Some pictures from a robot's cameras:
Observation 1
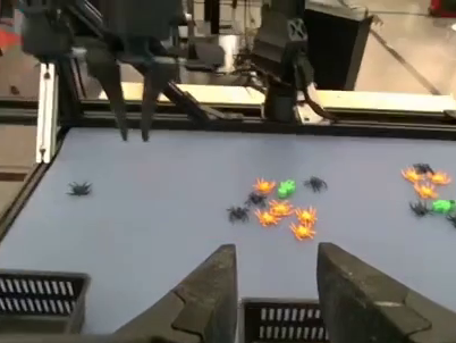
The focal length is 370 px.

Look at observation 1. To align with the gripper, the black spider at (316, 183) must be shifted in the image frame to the left.
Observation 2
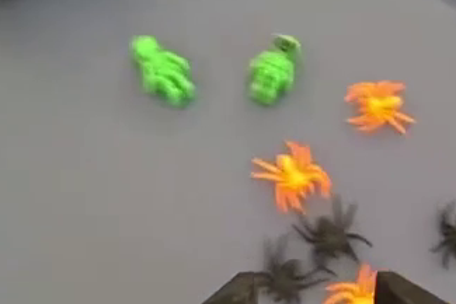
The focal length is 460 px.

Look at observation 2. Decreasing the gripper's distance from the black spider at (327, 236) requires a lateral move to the right.
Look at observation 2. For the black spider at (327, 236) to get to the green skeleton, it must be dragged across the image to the left.
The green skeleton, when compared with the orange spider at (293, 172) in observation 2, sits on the left.
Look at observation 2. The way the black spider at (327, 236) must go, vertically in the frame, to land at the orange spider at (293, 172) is up.
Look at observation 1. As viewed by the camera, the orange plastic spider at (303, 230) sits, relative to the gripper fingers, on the right.
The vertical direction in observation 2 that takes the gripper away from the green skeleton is down.
